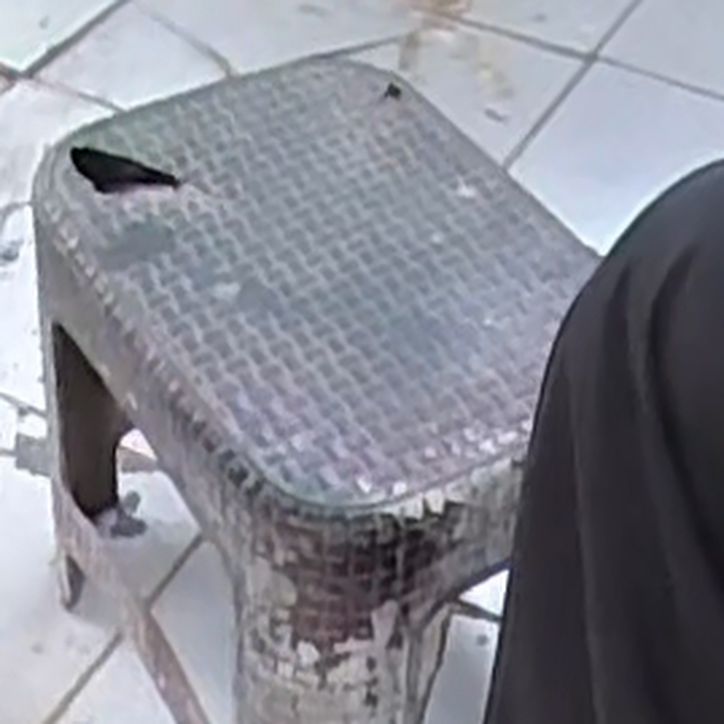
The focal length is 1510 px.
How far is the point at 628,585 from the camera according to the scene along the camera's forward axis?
15.45 inches

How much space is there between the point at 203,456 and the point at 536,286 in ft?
0.526

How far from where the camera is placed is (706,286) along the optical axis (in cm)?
34.4

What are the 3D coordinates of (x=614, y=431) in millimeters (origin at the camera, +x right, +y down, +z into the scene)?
(62, 17, 366)

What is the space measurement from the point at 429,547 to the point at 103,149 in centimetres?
25.7

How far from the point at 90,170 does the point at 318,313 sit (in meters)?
0.139

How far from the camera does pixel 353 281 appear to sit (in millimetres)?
644

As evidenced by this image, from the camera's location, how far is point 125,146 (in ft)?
2.306

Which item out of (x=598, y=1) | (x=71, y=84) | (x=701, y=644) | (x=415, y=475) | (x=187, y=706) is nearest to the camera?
(x=701, y=644)

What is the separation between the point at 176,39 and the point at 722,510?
3.160ft

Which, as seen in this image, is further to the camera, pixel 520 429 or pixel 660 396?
pixel 520 429

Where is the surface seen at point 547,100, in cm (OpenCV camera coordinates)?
(15.5, -21.7, 124.3)

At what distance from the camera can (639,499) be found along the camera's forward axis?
0.374 metres

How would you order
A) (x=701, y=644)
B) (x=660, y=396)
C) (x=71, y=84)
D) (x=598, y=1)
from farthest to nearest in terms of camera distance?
(x=598, y=1), (x=71, y=84), (x=701, y=644), (x=660, y=396)

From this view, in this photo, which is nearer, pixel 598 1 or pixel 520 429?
pixel 520 429

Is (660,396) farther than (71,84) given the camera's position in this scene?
No

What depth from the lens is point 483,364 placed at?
607mm

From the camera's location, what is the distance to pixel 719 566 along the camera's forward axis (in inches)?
14.58

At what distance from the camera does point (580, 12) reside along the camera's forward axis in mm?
1315

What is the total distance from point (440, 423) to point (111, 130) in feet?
0.751

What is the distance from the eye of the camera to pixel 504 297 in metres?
0.633

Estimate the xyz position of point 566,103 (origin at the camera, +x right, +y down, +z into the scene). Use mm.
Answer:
(169, -214, 1233)

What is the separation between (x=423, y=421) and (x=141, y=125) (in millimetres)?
221
